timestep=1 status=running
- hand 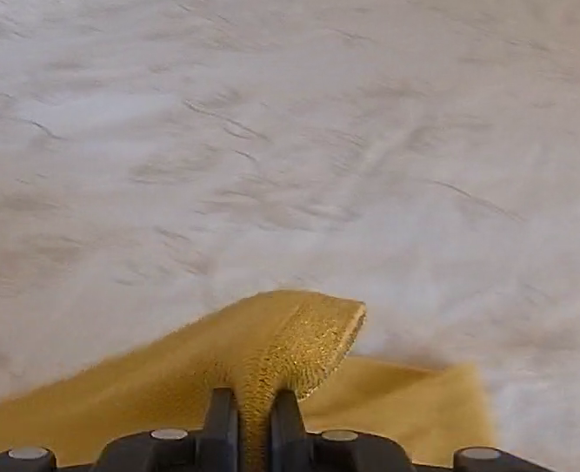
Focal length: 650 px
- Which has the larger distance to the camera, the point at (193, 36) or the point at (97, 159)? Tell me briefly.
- The point at (193, 36) is further.
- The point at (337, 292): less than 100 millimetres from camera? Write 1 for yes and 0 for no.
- 0
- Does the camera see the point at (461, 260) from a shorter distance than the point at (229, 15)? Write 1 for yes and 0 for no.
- 1
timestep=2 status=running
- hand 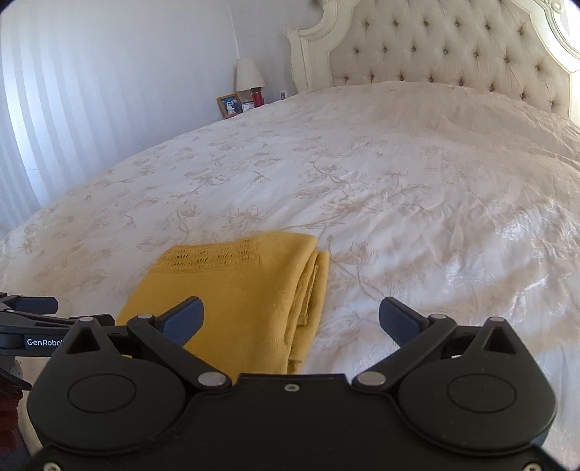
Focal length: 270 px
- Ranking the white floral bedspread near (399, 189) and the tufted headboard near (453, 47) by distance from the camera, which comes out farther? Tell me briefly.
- Farther: the tufted headboard
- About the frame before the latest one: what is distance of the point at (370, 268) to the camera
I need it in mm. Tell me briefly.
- The point at (370, 268) sits about 331 millimetres away.
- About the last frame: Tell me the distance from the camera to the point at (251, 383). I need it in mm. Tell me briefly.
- I'd estimate 55 millimetres.
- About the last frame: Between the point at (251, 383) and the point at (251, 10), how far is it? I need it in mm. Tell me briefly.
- Estimated: 2097 millimetres.
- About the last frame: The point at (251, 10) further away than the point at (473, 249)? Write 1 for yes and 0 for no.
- 1
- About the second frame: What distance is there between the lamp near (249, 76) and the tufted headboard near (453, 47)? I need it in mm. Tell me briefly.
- Close to 1248 millimetres.
